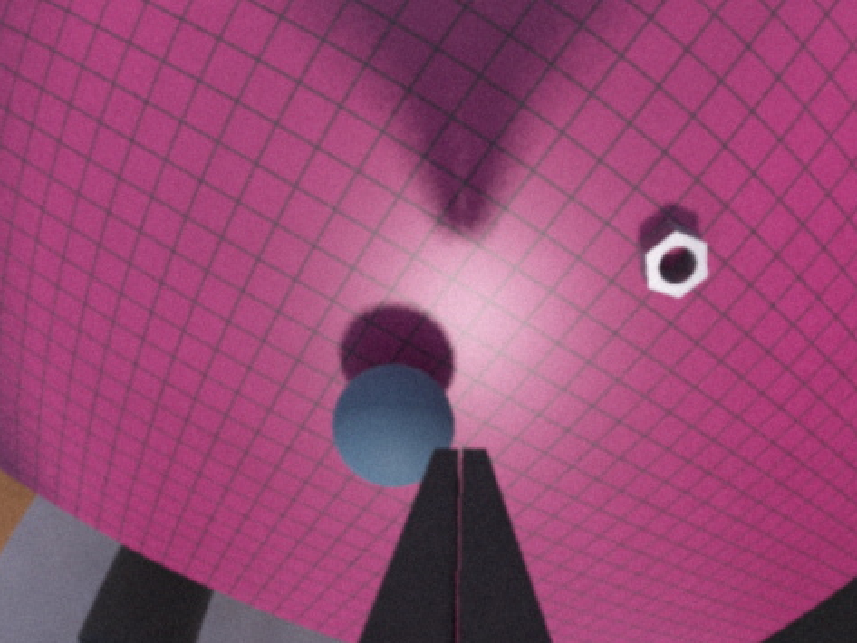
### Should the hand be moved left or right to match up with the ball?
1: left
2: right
1

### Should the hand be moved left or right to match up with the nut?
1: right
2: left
1

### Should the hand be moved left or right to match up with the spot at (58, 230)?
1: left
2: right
1

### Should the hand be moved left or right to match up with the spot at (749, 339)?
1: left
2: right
2

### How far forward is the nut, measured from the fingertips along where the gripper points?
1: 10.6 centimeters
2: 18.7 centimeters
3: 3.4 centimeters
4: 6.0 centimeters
4

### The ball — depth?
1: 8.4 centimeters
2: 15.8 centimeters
2

